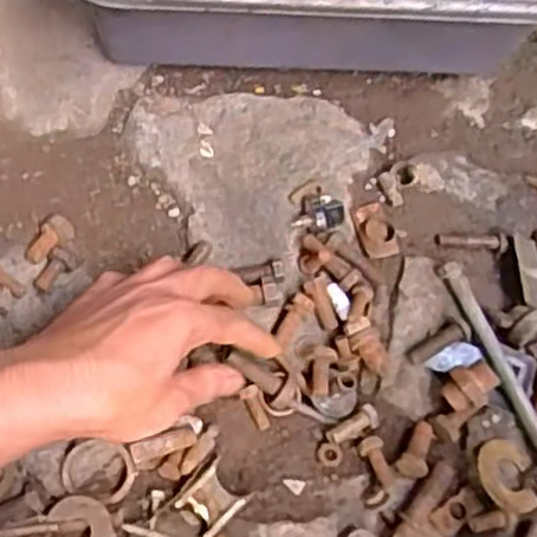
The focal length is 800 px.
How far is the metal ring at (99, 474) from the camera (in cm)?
45.2
